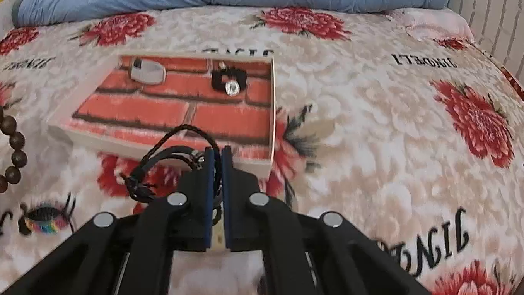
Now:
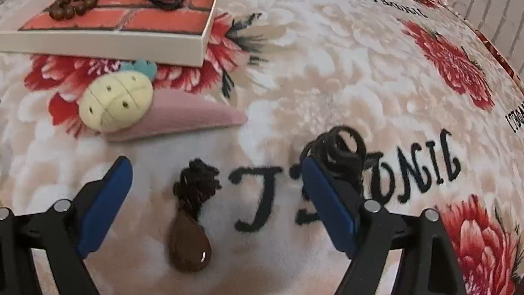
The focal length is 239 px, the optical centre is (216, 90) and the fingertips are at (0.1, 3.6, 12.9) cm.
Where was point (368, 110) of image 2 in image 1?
[399, 204]
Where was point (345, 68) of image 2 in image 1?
[384, 165]
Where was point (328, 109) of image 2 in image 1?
[367, 209]
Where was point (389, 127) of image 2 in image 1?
[414, 217]
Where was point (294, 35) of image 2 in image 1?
[342, 131]
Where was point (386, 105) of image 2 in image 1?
[414, 195]
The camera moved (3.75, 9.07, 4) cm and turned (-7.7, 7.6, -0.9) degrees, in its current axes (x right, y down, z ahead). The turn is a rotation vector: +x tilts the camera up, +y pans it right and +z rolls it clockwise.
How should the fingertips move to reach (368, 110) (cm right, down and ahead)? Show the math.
In image 1: (399, 204)
Lens distortion: too large to triangulate
Depth ≈ 19.9 cm
Right of the camera ≈ 15.0 cm
Down from the camera ≈ 2.0 cm
From the fingertips = (right, down, depth) − fingertips = (15.0, 2.0, 19.9) − (0.1, 3.6, 12.9) = (14.9, -1.6, 7.0) cm
Is that point where the fingertips would close? no
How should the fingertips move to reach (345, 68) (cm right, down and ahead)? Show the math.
In image 1: (384, 165)
Lens distortion: too large to triangulate
Depth ≈ 24.5 cm
Right of the camera ≈ 14.9 cm
Down from the camera ≈ -2.5 cm
From the fingertips = (right, down, depth) − fingertips = (14.9, -2.5, 24.5) − (0.1, 3.6, 12.9) = (14.8, -6.1, 11.6) cm
Is that point where the fingertips would close? no
